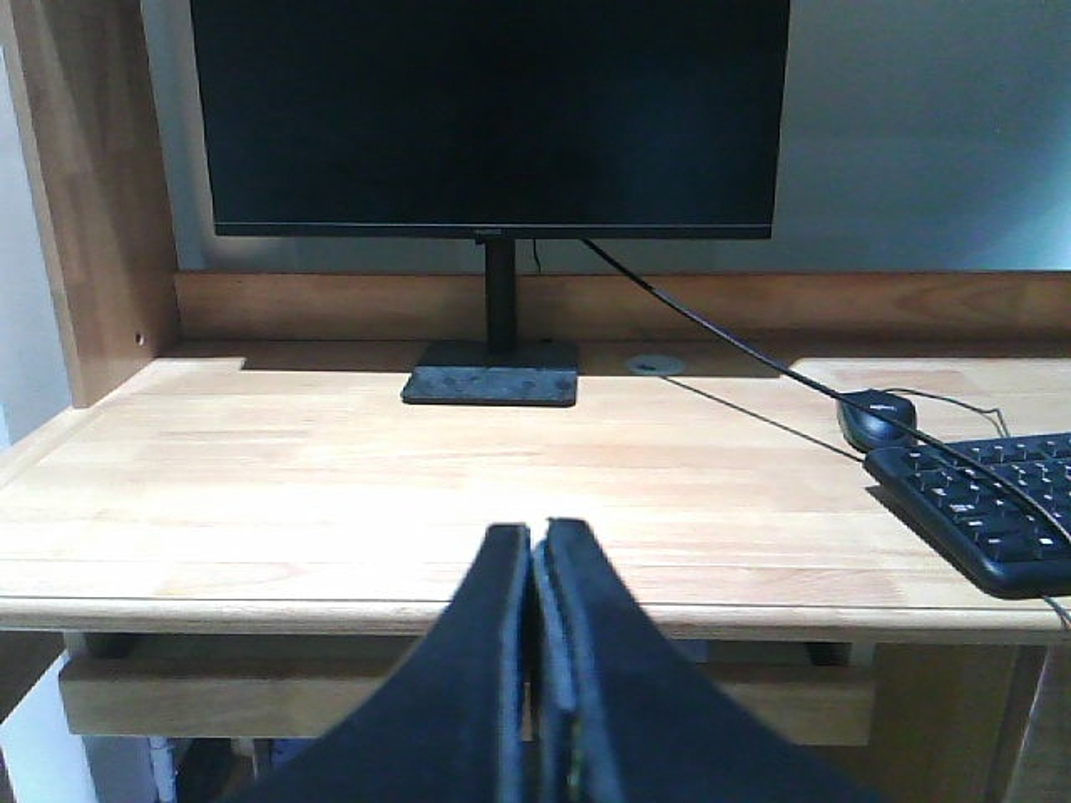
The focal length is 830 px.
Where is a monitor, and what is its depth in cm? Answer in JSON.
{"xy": [489, 117], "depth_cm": 79.1}
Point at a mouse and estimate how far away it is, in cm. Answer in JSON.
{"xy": [872, 424], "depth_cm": 70.3}
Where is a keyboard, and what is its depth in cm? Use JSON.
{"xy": [988, 504], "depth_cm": 56.2}
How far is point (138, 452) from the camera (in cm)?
70.3
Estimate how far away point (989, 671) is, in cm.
57.6
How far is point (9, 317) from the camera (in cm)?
78.2
